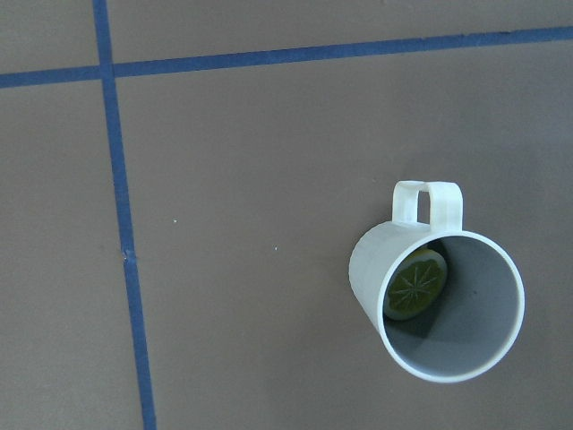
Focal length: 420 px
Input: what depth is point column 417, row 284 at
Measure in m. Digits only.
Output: 0.305
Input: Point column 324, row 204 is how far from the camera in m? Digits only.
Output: 0.316
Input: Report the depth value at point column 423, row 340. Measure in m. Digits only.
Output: 0.282
